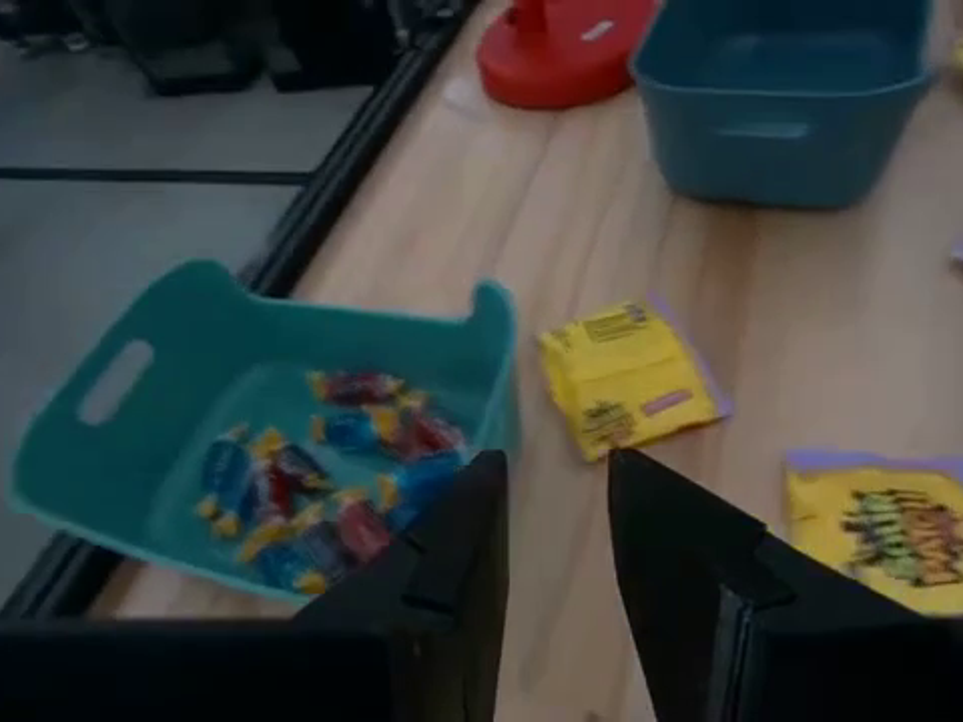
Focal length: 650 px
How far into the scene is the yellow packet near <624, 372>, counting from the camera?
310 millimetres.

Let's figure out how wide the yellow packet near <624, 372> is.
72 millimetres.

